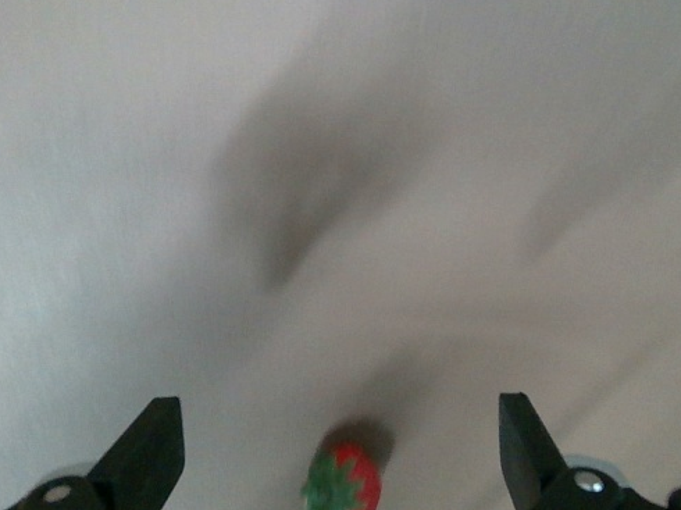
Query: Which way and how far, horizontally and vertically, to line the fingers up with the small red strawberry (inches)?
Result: The offset is 0.2 inches to the left and 2.7 inches down.
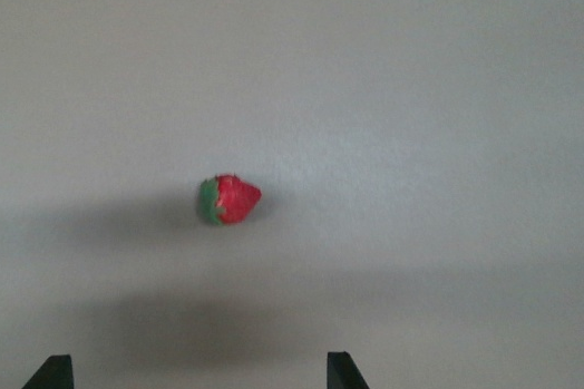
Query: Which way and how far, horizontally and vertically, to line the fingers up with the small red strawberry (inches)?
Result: The offset is 0.4 inches to the right and 1.9 inches up.
